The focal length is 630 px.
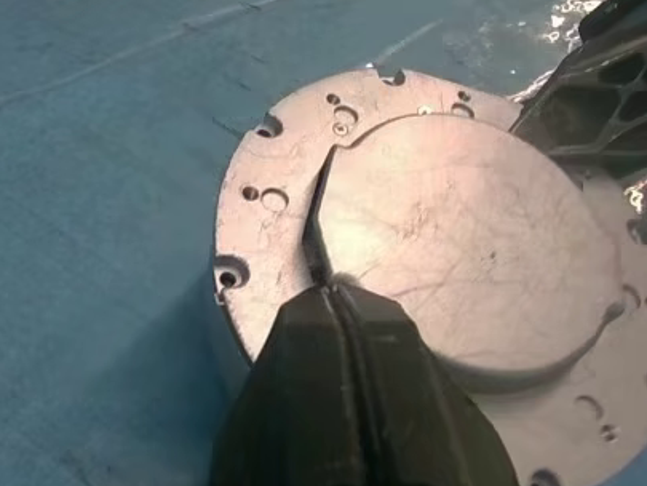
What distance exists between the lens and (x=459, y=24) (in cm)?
30.3

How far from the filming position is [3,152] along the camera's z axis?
6.73 inches

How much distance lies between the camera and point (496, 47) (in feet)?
0.967

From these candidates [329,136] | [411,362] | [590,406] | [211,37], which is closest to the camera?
[411,362]

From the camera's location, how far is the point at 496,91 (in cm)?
26.4

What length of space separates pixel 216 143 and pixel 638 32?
0.380 ft

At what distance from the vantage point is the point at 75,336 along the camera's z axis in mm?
135

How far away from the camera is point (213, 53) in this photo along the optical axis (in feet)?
0.772

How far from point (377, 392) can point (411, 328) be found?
1.3cm

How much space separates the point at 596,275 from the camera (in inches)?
4.59

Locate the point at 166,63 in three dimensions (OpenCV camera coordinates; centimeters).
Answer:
(-5.6, -6.5, 22.4)

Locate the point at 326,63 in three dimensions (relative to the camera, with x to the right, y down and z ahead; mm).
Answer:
(1, -70, 249)

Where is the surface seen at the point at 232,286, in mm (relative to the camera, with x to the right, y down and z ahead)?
(-16, 8, 110)

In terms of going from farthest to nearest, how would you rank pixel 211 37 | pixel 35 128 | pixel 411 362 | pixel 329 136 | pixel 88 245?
pixel 211 37 → pixel 35 128 → pixel 88 245 → pixel 329 136 → pixel 411 362

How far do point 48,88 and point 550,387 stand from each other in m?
0.171

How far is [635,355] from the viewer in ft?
0.384

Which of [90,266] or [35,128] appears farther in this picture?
[35,128]

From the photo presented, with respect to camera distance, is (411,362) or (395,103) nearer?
(411,362)

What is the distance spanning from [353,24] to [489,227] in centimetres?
18.6

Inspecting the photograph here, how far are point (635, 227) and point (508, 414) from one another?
5.3 cm

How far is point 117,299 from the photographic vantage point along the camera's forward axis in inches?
5.70

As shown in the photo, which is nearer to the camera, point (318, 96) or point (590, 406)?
point (590, 406)

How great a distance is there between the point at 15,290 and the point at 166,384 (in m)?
0.043
